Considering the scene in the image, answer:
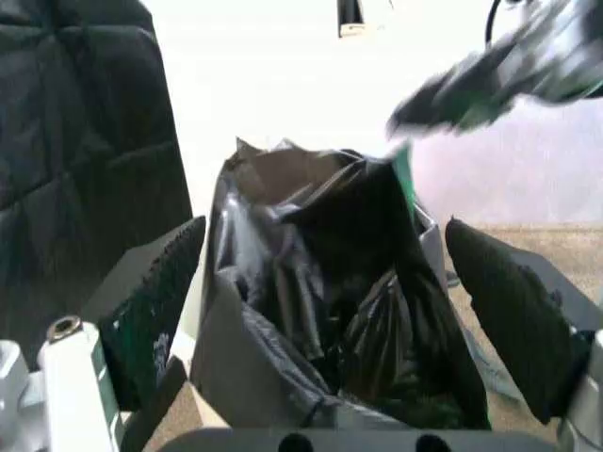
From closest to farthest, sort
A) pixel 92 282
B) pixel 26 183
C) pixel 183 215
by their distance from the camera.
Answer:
pixel 26 183, pixel 92 282, pixel 183 215

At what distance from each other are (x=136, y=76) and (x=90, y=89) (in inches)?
2.34

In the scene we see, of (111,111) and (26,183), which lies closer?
(26,183)

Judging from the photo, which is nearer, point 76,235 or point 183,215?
point 76,235

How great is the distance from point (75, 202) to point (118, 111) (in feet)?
0.332

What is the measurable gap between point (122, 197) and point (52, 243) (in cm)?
10.2

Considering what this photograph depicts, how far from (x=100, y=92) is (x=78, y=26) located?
5.6 centimetres

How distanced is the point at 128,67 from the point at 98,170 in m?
0.109

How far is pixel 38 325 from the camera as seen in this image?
299mm

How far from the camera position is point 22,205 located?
0.290 meters

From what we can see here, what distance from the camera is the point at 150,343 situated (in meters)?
0.085

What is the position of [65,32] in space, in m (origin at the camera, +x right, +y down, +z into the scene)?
(-0.267, -0.168, 0.344)

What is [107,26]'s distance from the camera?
372 millimetres

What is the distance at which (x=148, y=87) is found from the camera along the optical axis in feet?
1.372

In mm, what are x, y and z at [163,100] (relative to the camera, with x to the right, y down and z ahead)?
(-196, -140, 438)

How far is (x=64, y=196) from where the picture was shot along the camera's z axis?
33.9cm

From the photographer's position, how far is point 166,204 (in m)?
0.458

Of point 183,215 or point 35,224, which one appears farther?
point 183,215

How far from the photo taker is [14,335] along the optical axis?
0.901ft

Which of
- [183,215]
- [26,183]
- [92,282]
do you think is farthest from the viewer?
[183,215]

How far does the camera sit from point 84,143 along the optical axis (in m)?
0.362

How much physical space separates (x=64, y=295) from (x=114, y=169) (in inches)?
5.12

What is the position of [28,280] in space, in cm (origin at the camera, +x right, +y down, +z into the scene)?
(-25.8, 3.6, 28.9)
